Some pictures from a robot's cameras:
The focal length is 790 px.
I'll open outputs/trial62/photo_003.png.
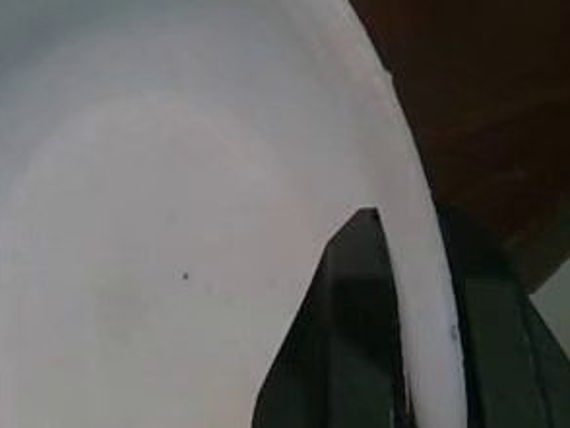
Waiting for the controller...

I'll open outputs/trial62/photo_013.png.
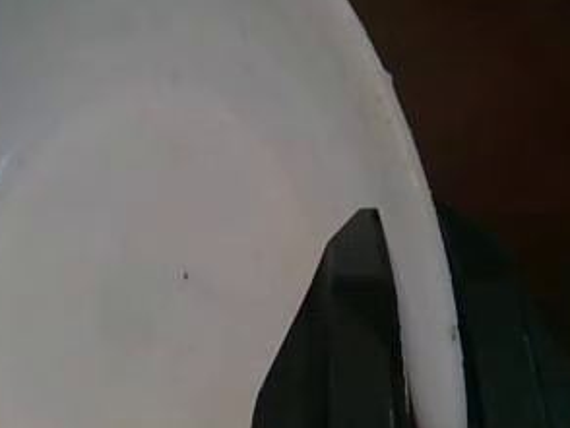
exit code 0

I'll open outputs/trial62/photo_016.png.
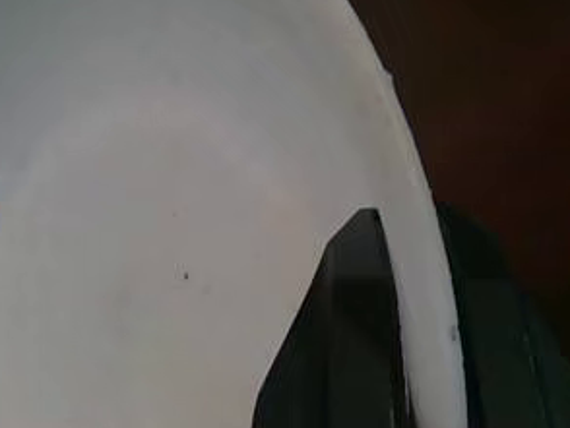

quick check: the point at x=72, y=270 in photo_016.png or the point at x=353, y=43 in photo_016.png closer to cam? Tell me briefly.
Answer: The point at x=353, y=43 in photo_016.png, it seems.
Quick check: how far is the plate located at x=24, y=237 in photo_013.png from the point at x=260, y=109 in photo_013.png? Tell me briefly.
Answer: 2.4 inches
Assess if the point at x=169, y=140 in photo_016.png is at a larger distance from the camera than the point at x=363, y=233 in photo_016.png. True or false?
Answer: true
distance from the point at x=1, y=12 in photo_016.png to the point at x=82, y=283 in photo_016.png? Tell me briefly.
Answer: roughly 1.9 inches
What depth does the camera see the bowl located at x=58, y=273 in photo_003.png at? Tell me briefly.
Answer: Close to 5.6 inches.
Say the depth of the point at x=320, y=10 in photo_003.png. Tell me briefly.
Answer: Around 2.9 inches.
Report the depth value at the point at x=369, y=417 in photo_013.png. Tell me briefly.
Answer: Somewhere near 2.7 inches.
